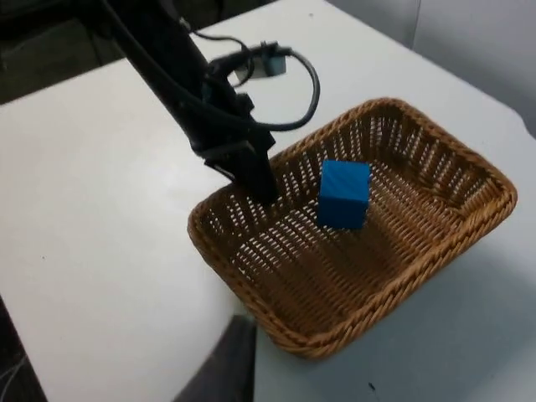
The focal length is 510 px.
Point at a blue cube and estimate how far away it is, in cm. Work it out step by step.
Pixel: (343, 198)
Endpoints: (341, 227), (346, 161)
Apparent size = √((346 - 341)² + (227 - 161)²) = 66 px
Physical size ≈ 7.6 cm
Depth = focal length · physical size / apparent size = 510 · 7.6 / 66 = 58.7 cm
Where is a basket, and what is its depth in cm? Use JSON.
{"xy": [316, 285], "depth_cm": 55.2}
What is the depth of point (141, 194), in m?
0.663
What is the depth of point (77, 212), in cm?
64.0
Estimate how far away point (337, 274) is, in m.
0.563
